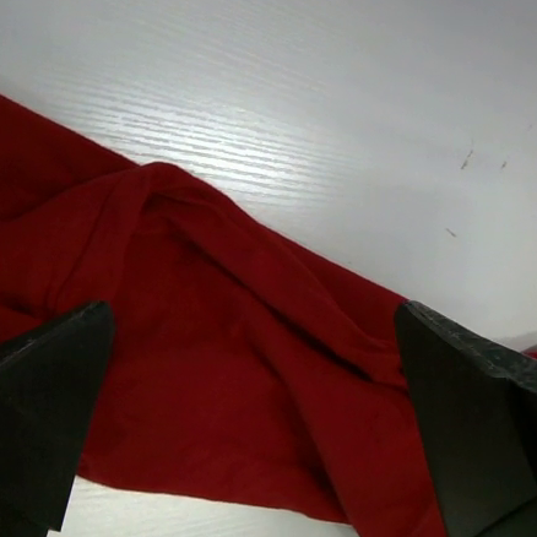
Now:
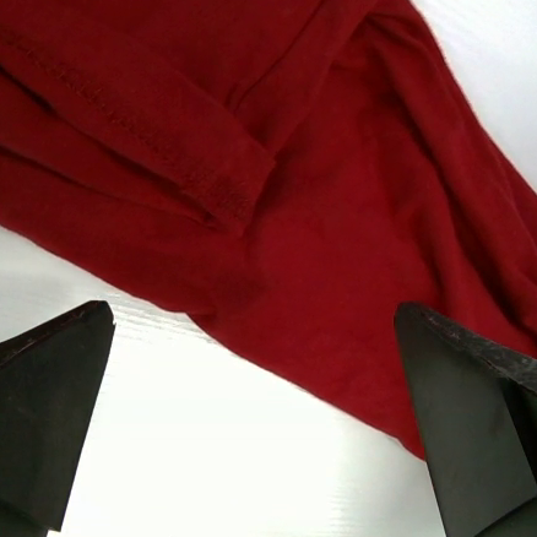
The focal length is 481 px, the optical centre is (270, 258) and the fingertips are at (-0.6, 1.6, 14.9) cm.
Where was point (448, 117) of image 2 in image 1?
[246, 250]
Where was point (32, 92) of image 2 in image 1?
out of view
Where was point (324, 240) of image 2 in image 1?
[168, 377]
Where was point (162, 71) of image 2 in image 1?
out of view
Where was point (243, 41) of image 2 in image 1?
[44, 254]
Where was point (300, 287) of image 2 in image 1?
[160, 419]
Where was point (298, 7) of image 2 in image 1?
[85, 216]
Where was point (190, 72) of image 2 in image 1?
[5, 293]
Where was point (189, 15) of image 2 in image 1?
out of view
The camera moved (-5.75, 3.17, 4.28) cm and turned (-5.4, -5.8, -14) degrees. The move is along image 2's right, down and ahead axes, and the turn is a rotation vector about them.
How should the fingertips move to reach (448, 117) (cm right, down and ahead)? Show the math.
Same point in image 1: (246, 250)
Lens distortion: small
With the camera's turn undone = (246, 250) rotated by (5.4, 5.8, 14) degrees = (303, 205)
Disparity in x = 303 - 448 = -145 px
Pixels from centre = 303 - 270 = 33 px
Depth = (focal length * move right - pixels from centre * move ahead) / disparity = (481 * (-5.75) - 33 * 4.28) / (-145) = (-2765.75 - 141.24) / (-145) = -2906.99 / (-145) = 20.0 cm
Right of the camera = (x - centre x) * depth / focal length = (448 - 270) * 20.0 / 481 = 7.4 cm
Down from the camera = (y - centre y) * depth / focal length = (117 - 258) * 20.0 / 481 = -5.9 cm
Offset = (right, down, depth) - fingertips = (7.4, -5.9, 20.0) - (-0.6, 1.6, 14.9) = (8.0, -7.5, 5.1) cm
If I closed now, would that point be between the fingertips? no
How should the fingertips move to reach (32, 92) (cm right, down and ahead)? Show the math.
Same point in image 1: out of view, so can't triangulate
Depth by eye: about 13.8 cm
Right of the camera = (x - centre x) * depth / focal length = (32 - 270) * 13.8 / 481 = -6.8 cm
Down from the camera = (y - centre y) * depth / focal length = (92 - 258) * 13.8 / 481 = -4.8 cm
Offset = (right, down, depth) - fingertips = (-6.8, -4.8, 13.8) - (-0.6, 1.6, 14.9) = (-6.2, -6.4, -1.1) cm
If I closed now, would that point be between the fingertips? no
